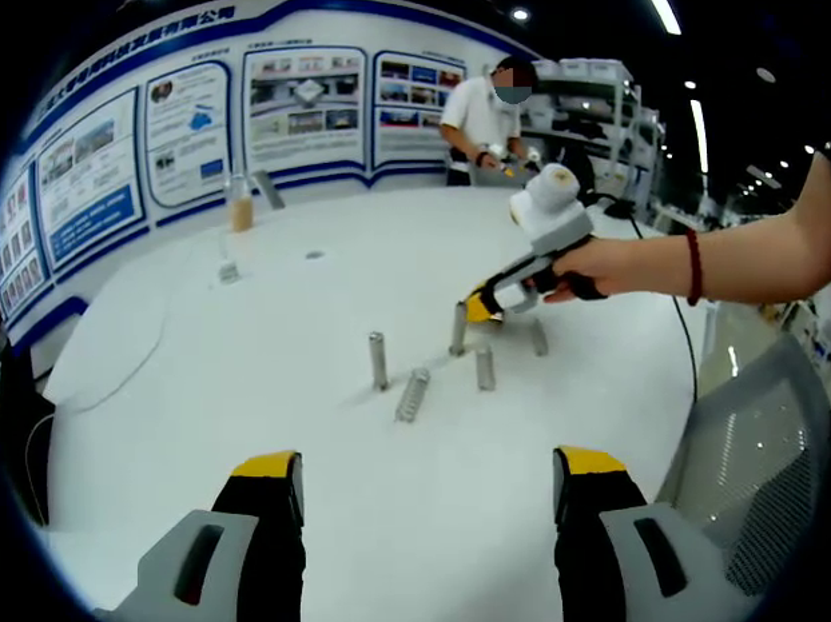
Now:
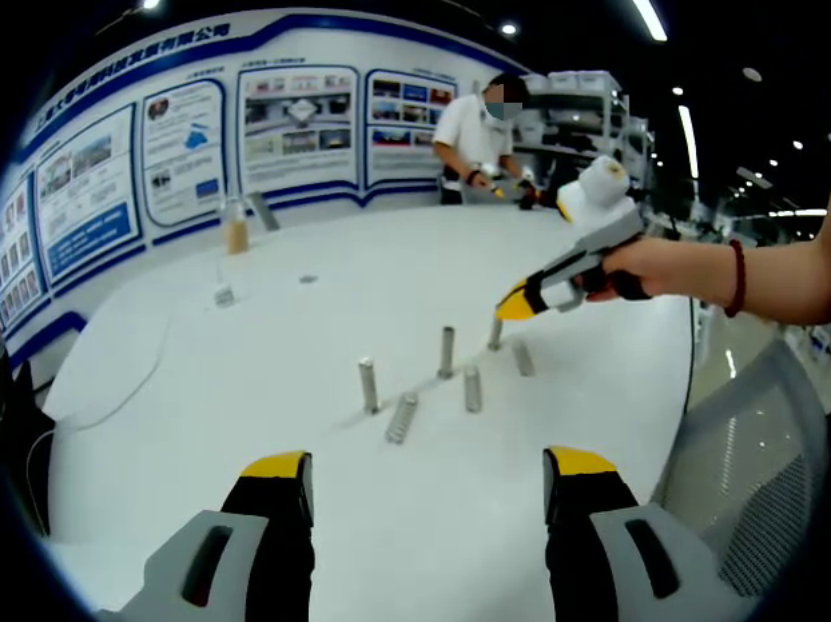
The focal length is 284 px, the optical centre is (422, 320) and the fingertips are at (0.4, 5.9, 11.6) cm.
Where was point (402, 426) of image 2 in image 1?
[412, 403]
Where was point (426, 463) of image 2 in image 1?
[437, 443]
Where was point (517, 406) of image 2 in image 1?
[531, 386]
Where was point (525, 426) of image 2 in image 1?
[538, 408]
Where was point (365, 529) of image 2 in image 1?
[372, 513]
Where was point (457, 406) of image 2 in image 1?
[469, 384]
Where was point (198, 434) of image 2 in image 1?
[198, 416]
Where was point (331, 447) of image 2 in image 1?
[338, 426]
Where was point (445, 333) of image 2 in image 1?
[458, 308]
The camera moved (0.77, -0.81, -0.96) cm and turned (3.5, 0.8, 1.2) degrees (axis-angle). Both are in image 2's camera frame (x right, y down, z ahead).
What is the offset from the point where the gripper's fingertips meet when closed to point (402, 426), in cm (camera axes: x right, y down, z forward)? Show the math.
Match in image 1: (412, 403)
Lens distortion: small
Without the rotation = (412, 403) rotated by (-3.5, -0.8, -1.2) degrees = (410, 422)
Parallax in x = 410 - 402 = 8 px, too small to triangulate
Depth ≈ 23.8 cm
Right of the camera ≈ -1.8 cm
Down from the camera ≈ 9.3 cm
Offset = (right, down, depth) - fingertips = (-1.8, 9.3, 23.8) - (0.4, 5.9, 11.6) = (-2.2, 3.4, 12.2) cm
Would the fingertips close on that exact spot? no
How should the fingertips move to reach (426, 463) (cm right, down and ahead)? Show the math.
Match in image 1: (437, 443)
Lens distortion: too large to triangulate
Depth ≈ 20.8 cm
Right of the camera ≈ 0.3 cm
Down from the camera ≈ 11.5 cm
Offset = (right, down, depth) - fingertips = (0.3, 11.5, 20.8) - (0.4, 5.9, 11.6) = (-0.1, 5.6, 9.2) cm
Would the fingertips close on that exact spot? no
